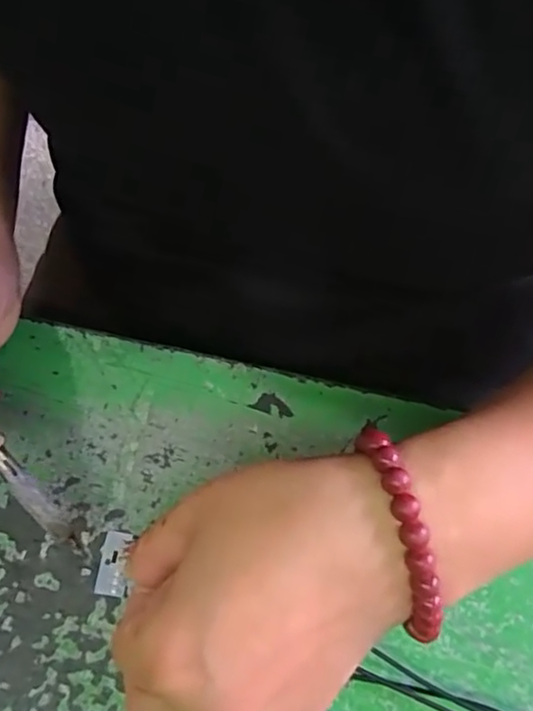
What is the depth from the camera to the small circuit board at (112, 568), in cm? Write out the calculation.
Opposite edges: (120, 531), (109, 597)
Physical size across the view ≈ 2.8 cm
Size in the image = √((120 − 109)² + (597 − 531)²) = 67 px
Focal length ≈ 600 px
Depth = focal length × physical size ÷ size in the image = 600 × 2.8 ÷ 67 = 25.1 cm
